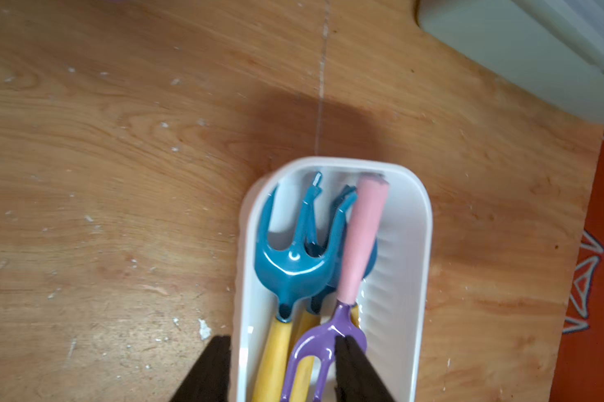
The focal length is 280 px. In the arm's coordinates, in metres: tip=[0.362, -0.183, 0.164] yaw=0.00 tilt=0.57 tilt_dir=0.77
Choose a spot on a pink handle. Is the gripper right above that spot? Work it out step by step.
Pink handle: at (363, 235)
Spot straight below the gripper: (205, 243)
Gap right in the image: about 0.122 m
Gap up in the image: about 0.005 m
Image right, in the arm's axes = (cos(yaw), sin(yaw)) = (cos(0.00), sin(0.00)) = (1.000, 0.000)
Image up, in the arm's axes = (-sin(yaw), cos(yaw)) = (0.000, 1.000)
Move = gap right * image right + gap up * image up = 0.122 * (1.000, 0.000) + 0.005 * (0.000, 1.000) = (0.122, 0.005) m
Goal = tip + move = (0.362, -0.183) + (0.122, 0.005) = (0.484, -0.178) m
Length of the move = sqrt(0.122^2 + 0.005^2) = 0.122 m
Lined up (within 0.02 m)? 0.122 >= 0.02, so no
